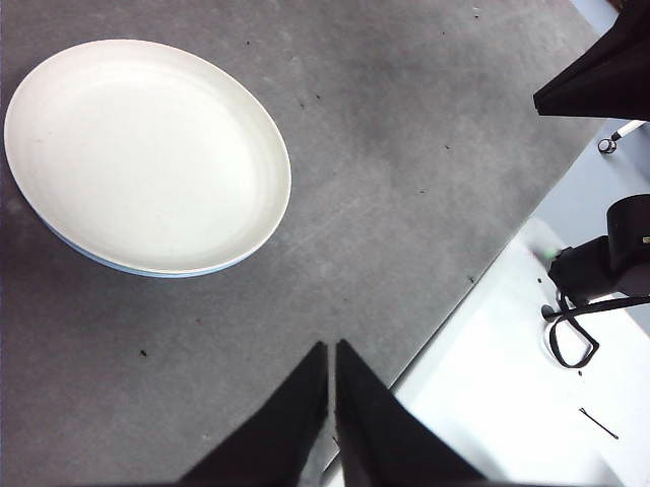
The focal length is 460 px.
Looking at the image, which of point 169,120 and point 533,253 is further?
point 533,253

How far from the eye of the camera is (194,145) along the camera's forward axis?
38.5 cm

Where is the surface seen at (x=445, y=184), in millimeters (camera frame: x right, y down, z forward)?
(126, -67, 517)

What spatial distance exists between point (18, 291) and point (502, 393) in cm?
40.4

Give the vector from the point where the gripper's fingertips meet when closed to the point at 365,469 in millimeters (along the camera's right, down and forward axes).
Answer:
(4, 8, -46)

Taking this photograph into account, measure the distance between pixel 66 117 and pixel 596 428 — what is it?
56.0 cm

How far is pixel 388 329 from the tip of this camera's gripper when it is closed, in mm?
300

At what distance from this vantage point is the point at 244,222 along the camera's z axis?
0.374 metres

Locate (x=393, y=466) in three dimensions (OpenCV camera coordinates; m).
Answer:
(0.009, 0.033, 0.069)

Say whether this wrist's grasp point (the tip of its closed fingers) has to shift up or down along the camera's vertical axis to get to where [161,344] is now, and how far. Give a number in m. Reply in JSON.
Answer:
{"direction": "down", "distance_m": 0.042}

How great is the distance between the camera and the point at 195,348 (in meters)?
0.339

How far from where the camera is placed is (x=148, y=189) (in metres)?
0.353

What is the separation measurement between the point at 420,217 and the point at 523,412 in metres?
0.212

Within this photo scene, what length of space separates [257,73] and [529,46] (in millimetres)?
470

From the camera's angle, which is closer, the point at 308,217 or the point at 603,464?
the point at 308,217

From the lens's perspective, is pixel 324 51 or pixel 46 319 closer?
pixel 46 319

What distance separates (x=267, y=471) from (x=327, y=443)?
310 millimetres

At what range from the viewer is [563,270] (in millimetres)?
503

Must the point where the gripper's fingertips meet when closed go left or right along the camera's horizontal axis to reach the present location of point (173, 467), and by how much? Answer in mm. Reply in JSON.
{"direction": "left", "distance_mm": 106}

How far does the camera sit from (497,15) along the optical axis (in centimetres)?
69.9

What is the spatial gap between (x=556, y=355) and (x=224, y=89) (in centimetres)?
42.2

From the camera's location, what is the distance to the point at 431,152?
526 mm

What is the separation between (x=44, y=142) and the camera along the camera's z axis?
323 millimetres

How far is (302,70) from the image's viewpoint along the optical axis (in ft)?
1.579

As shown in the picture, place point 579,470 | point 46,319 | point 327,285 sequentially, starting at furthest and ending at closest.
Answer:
point 579,470
point 327,285
point 46,319

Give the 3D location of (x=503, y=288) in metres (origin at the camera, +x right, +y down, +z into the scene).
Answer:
(0.180, 0.047, 0.489)

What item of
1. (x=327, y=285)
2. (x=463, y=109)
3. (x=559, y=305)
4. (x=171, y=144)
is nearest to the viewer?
(x=171, y=144)
